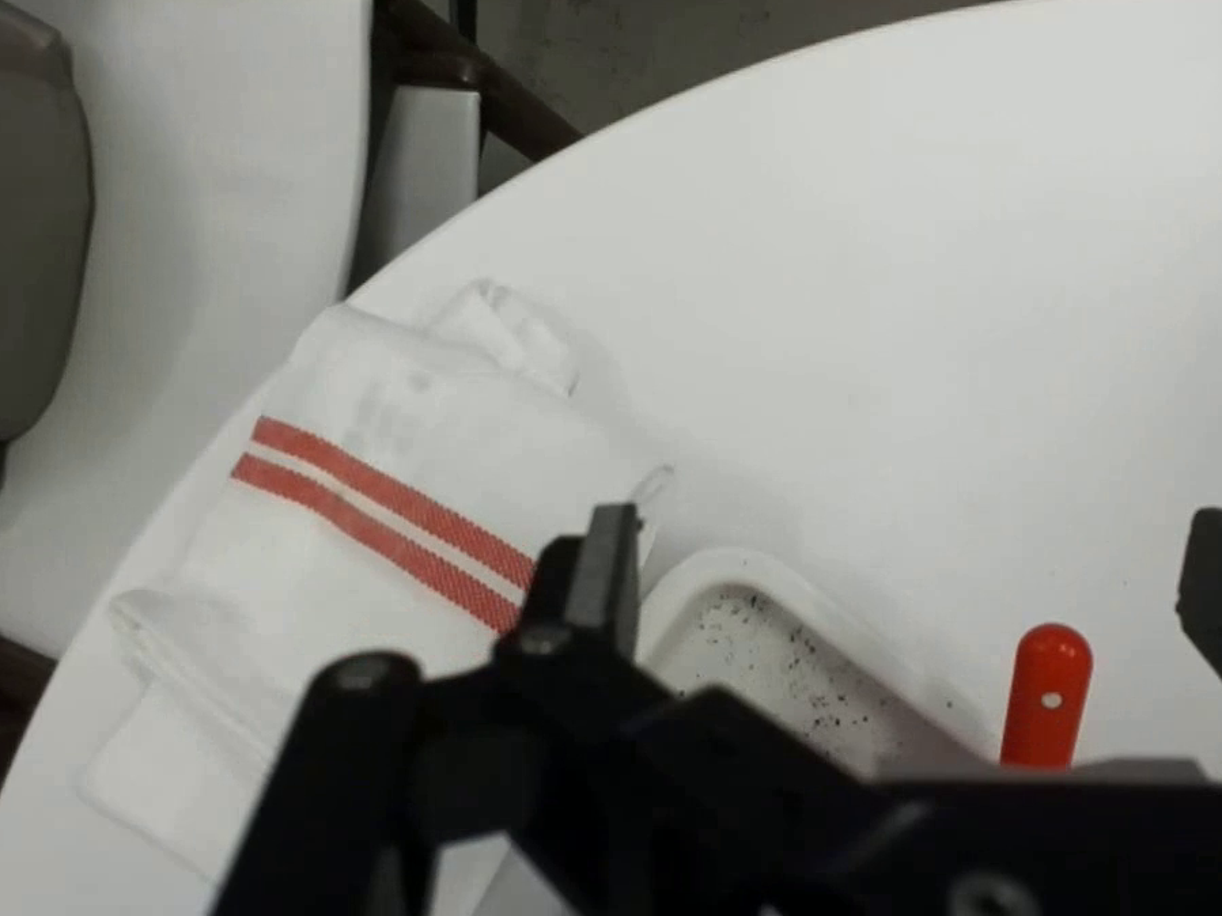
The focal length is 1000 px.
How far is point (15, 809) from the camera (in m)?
0.385
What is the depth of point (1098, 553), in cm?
32.9
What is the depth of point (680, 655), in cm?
34.1
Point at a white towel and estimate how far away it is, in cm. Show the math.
Position in the image: (424, 465)
Edge pixels: (150, 685), (576, 365)
Size in pixels = √((576 − 150)² + (685 − 365)²) = 533 px
Actual size ≈ 17.2 cm
Distance from the camera = focal length × actual size ÷ size in pixels = 1000 × 17.2 ÷ 533 = 32.3 cm
